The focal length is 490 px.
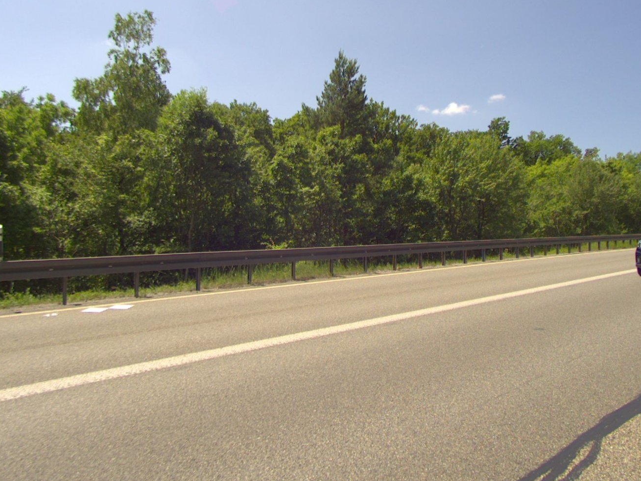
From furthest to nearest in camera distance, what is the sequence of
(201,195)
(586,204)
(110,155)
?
(586,204), (201,195), (110,155)

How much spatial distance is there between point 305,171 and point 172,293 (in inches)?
481

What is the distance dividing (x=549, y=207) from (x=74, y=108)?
34.9 metres

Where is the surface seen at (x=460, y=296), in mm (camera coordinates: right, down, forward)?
(2708, 1039, 9612)

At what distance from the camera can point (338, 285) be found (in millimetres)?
10778

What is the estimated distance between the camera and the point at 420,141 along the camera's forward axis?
6251 centimetres

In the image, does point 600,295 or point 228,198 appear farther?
point 228,198

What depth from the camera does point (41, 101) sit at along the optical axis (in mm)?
20261

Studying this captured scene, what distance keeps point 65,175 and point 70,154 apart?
2.77 metres

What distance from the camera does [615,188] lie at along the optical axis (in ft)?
126

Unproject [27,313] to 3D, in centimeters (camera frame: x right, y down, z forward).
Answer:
(-453, 108, 738)

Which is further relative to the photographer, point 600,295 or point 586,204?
point 586,204

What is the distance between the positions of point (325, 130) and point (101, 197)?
11.6 metres

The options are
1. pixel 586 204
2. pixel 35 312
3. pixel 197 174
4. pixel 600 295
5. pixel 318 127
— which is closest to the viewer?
pixel 35 312

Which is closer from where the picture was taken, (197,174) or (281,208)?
(197,174)

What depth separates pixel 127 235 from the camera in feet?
66.7

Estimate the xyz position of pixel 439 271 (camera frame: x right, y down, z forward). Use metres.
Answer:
(3.37, 0.83, 13.97)

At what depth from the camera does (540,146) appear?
70.6 meters

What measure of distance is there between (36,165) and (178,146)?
6.35m

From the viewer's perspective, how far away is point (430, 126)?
6451 cm

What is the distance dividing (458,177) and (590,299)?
774 inches

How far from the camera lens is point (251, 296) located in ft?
30.2

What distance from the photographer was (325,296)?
9.22 meters
